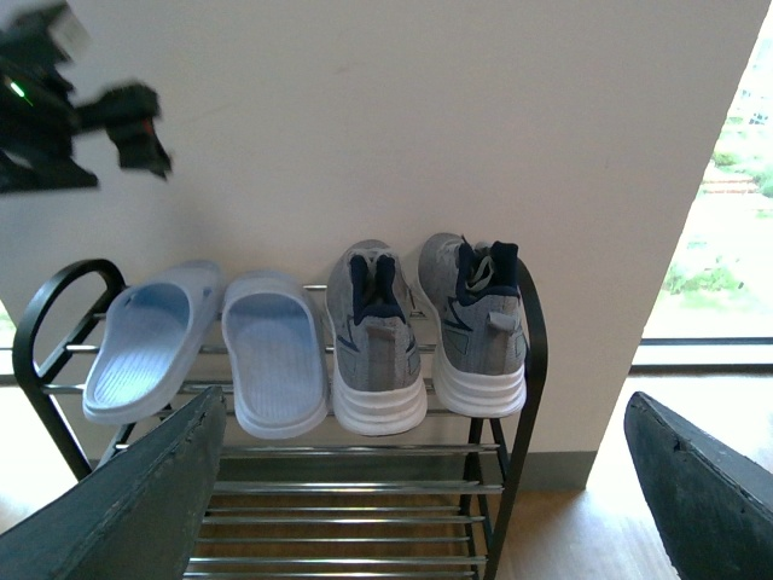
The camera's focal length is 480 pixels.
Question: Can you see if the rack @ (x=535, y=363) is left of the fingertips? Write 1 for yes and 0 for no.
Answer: 0

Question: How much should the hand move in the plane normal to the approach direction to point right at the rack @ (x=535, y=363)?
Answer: 12.6 centimeters right, then 20.2 centimeters down

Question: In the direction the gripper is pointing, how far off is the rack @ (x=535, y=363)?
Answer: approximately 27.2 centimeters

